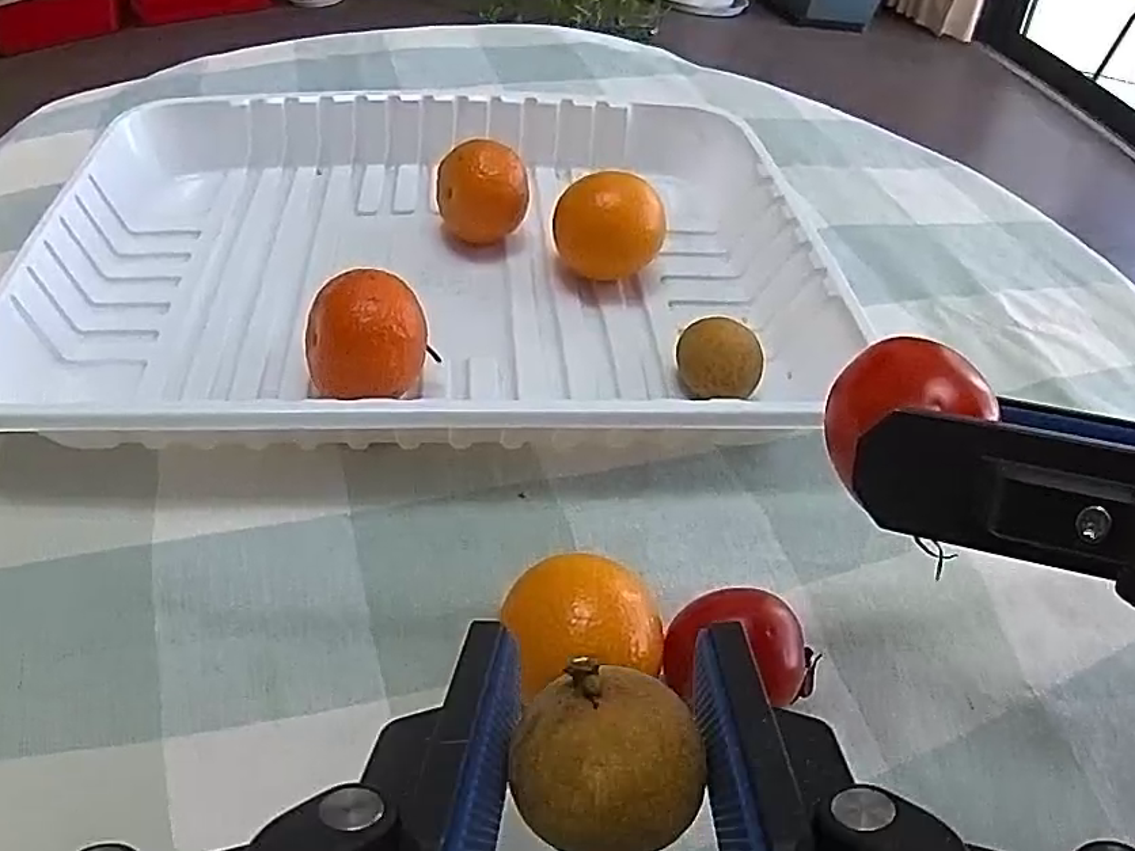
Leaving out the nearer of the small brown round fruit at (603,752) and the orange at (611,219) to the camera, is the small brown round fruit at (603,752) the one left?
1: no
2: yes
1: no

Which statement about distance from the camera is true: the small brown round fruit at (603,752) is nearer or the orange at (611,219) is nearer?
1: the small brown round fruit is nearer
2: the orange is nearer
1: the small brown round fruit is nearer

